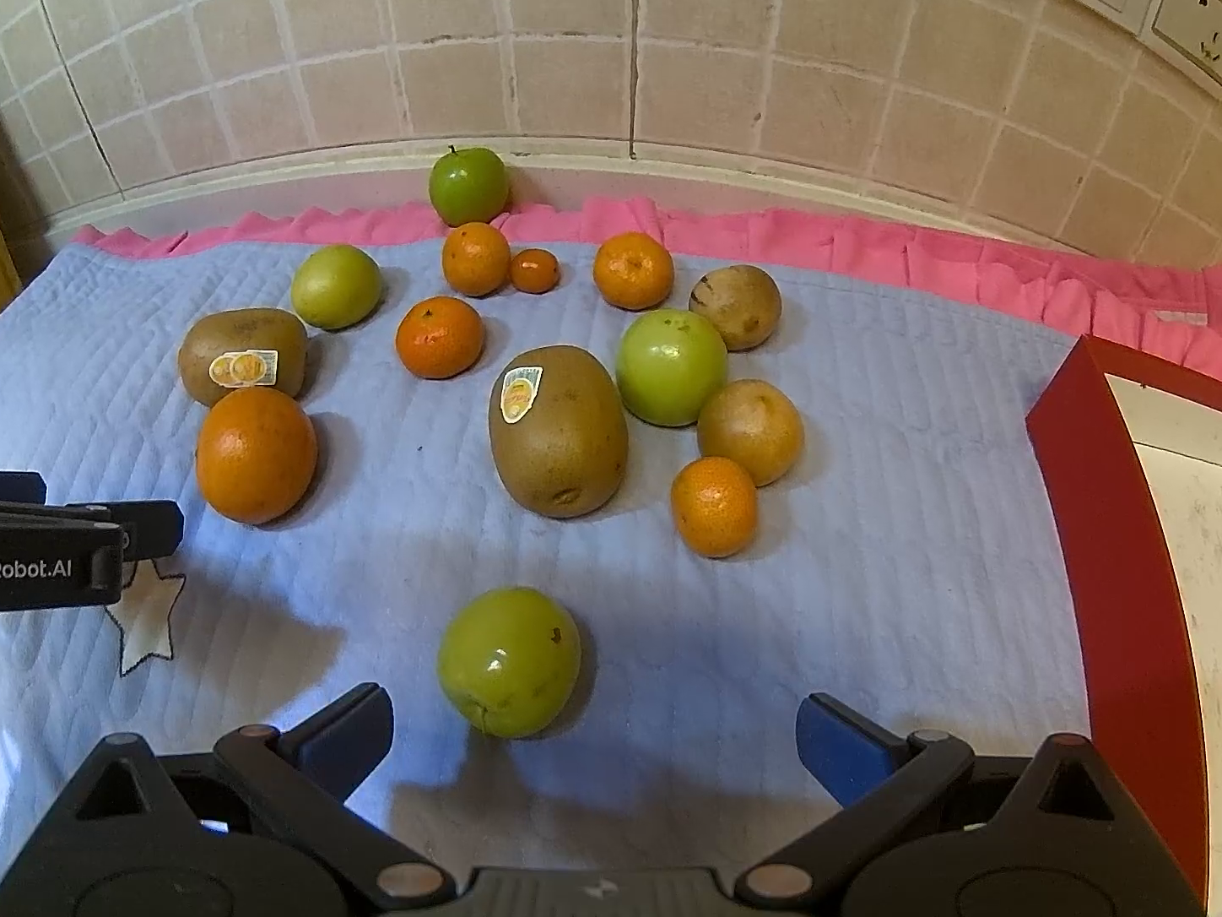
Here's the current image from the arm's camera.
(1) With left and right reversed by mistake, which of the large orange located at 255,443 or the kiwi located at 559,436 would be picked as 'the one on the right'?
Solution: the large orange
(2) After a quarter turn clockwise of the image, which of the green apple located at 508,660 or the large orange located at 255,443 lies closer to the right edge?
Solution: the large orange
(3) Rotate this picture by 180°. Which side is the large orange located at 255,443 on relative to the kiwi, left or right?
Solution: right
